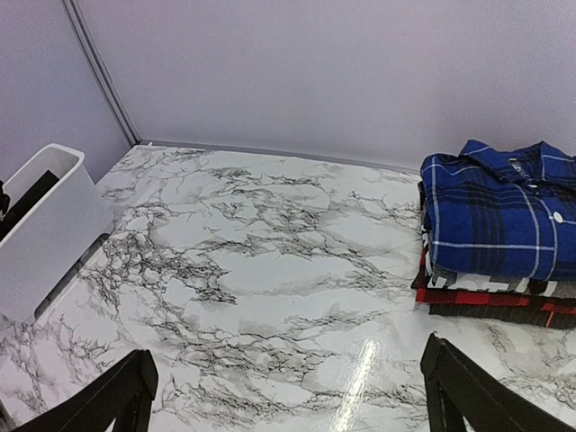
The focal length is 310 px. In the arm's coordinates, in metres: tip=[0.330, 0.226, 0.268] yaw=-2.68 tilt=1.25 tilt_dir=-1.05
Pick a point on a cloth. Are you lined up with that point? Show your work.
Cloth: pixel (500, 207)
Going straight down, the gripper lands at: (327, 430)
Gap right in the picture ≈ 0.199 m
Gap up in the picture ≈ 0.151 m
Picture right, in the arm's axes = (cos(yaw), sin(yaw)) = (cos(-2.68), sin(-2.68)) = (-0.895, -0.445)
Picture up, in the arm's axes = (-sin(yaw), cos(yaw)) = (0.445, -0.895)
Move = gap right × picture right + gap up × picture up = 0.199 × (-0.895, -0.445) + 0.151 × (0.445, -0.895) = (-0.111, -0.224) m
Goal = tip + move = (0.330, 0.226) + (-0.111, -0.224) = (0.219, 0.002) m
Distance to move = √((-0.111)² + (-0.224)²) = 0.250 m
Lined up (within 0.02 m)? 0.250 ≥ 0.02, so no
